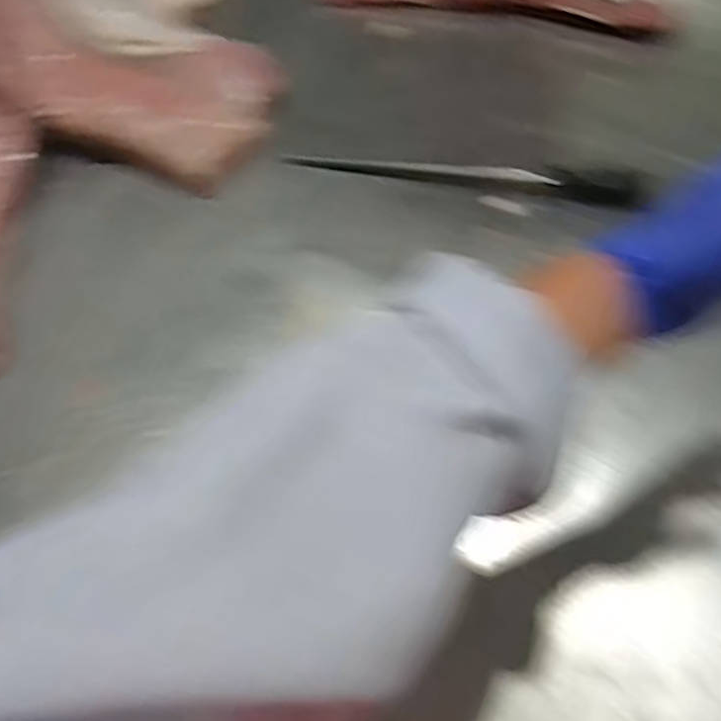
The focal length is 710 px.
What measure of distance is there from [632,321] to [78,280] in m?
0.660

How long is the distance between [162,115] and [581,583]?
2.295 feet

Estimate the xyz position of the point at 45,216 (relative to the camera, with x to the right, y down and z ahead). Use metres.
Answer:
(-0.362, -0.166, 0.834)

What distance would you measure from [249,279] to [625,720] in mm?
496

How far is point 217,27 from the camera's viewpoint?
0.972m

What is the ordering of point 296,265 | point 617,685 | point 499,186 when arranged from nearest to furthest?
point 617,685
point 296,265
point 499,186

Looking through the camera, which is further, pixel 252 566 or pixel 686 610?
pixel 686 610

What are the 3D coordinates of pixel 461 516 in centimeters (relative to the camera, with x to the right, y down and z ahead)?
(4.2, 6.4, 28.8)

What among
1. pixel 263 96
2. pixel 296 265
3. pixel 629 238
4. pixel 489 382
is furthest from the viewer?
pixel 263 96

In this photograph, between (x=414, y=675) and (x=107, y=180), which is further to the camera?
(x=107, y=180)

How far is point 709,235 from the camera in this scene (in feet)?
1.041

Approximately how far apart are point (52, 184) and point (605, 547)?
719 mm

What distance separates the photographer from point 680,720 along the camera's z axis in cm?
52.9

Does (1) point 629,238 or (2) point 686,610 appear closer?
(1) point 629,238

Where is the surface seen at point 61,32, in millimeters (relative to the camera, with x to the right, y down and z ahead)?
(-352, -388, 855)

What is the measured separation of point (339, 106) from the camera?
3.283 feet

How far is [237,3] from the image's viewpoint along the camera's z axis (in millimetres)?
993

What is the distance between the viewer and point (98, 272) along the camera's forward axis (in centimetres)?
82.5

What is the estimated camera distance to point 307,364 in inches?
10.56

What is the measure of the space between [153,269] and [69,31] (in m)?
0.302

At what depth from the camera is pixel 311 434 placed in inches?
10.42

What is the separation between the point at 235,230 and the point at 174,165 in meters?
0.103

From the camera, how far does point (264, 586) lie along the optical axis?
254 millimetres
